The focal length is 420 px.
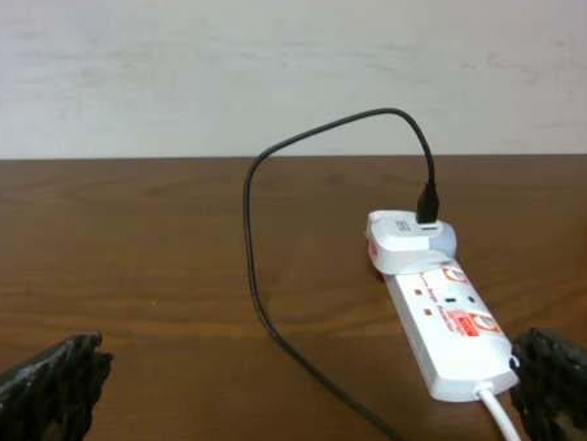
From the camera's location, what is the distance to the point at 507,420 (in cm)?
24.9

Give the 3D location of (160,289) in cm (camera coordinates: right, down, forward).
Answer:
(-11.5, 6.0, 36.5)

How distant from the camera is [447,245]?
0.347 m

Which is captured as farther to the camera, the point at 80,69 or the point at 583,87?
the point at 583,87

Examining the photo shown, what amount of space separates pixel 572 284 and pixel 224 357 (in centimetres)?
30.8

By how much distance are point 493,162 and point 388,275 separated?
13.19 inches

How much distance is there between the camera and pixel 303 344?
0.314m

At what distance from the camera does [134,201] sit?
1.633 ft

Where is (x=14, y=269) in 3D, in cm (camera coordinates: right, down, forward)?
(-25.8, 4.5, 39.0)

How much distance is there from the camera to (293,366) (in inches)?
11.65

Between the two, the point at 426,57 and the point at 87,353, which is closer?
the point at 87,353

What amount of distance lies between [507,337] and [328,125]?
367 mm

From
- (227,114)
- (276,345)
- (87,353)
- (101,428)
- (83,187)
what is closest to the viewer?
(87,353)

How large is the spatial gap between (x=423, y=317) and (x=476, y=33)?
42.7 centimetres

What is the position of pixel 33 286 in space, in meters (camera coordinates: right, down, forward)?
(-0.228, 0.057, 0.369)

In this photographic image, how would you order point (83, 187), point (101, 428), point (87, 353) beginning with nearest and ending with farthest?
point (87, 353) → point (101, 428) → point (83, 187)

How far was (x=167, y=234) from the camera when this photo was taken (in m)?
0.438

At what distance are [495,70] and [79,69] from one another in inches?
22.06

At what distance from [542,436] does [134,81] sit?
586mm

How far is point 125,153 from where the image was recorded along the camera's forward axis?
1.989ft

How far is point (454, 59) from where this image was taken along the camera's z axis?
0.566 meters

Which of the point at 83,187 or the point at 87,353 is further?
the point at 83,187

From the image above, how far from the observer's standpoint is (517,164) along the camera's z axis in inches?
23.25
